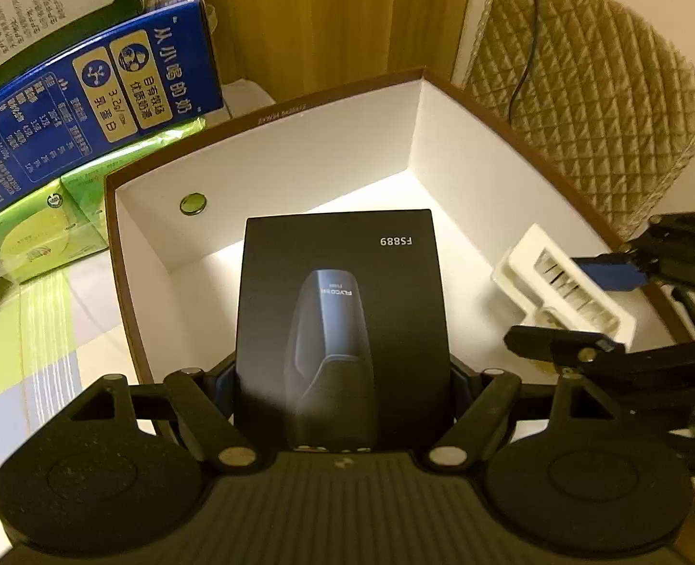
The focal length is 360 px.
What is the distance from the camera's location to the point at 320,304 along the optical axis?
129 millimetres

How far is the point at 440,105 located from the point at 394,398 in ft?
0.755

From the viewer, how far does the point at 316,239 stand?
0.139 m

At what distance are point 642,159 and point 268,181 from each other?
517 mm

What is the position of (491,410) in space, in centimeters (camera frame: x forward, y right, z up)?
(7.8, 3.5, -3.1)

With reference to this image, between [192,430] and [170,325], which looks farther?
[170,325]

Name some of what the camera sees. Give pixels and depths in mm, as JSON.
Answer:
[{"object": "black shaver box", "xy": [341, 307], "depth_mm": 128}, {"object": "open white-lined storage box", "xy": [274, 153], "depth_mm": 239}]

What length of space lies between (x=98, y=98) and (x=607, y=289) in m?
0.335

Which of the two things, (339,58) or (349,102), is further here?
(339,58)

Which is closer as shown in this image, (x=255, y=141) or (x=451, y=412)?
(x=451, y=412)

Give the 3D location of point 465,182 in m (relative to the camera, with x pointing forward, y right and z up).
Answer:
(0.273, 0.096, 0.080)

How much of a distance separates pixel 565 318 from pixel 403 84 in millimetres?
206

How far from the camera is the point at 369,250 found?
5.38 inches

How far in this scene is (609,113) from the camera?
0.389 m

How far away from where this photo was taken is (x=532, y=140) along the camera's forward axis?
535 millimetres

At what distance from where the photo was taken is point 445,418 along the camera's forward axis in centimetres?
11.3

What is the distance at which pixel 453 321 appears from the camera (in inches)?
10.49

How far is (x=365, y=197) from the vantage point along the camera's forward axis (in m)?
0.323
